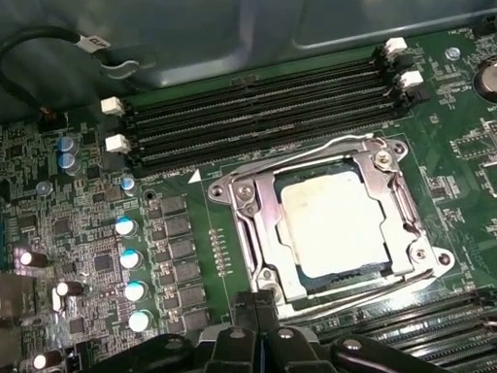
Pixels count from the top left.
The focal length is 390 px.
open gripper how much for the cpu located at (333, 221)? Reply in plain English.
It measures about 4.4 centimeters.
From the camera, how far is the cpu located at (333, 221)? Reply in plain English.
Roughly 17.4 centimeters.
